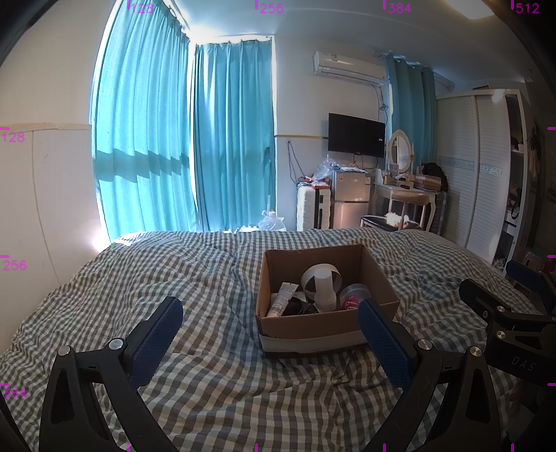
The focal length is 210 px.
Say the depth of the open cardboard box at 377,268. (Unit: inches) 14.1
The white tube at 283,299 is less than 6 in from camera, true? nope
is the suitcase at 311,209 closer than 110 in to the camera yep
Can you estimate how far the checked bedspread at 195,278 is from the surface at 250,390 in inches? 12.0
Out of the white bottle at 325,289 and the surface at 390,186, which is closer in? white bottle at 325,289
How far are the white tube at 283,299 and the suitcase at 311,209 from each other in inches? 67.3
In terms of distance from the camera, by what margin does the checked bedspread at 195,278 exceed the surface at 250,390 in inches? 9.7
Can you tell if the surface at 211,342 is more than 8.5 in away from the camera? yep
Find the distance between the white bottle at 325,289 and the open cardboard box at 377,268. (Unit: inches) 4.2
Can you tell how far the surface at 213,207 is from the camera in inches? 95.6
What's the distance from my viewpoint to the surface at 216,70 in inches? 72.2
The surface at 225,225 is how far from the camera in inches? 99.9
